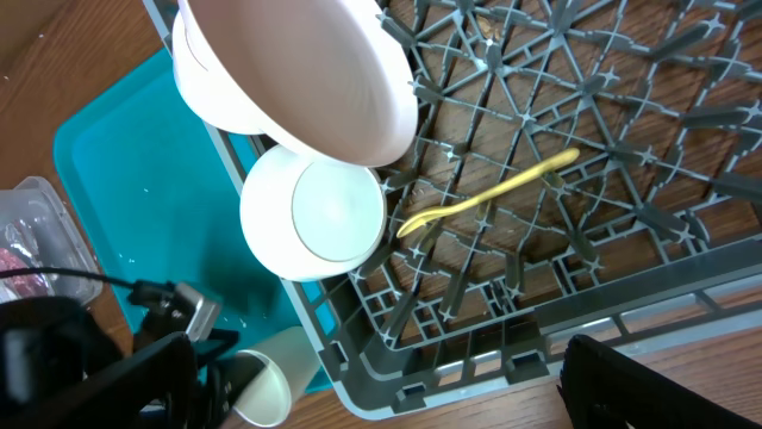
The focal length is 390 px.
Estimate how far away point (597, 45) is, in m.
0.296
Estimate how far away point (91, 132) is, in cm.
48.6
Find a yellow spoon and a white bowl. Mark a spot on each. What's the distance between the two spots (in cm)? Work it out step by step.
Yellow spoon: pixel (564, 159), depth ≈ 29.0 cm
White bowl: pixel (313, 201), depth ≈ 27.6 cm
Gap in the image plane ≈ 18.9 cm
Depth gap = 29.0 - 27.6 = 1.4 cm
Straight-line distance = √(gap in the image plane² + depth gap²) = √(18.9² + 1.4²) = 19.0 cm
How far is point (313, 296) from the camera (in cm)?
35.6
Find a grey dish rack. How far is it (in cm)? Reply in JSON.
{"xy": [411, 359], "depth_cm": 36.7}
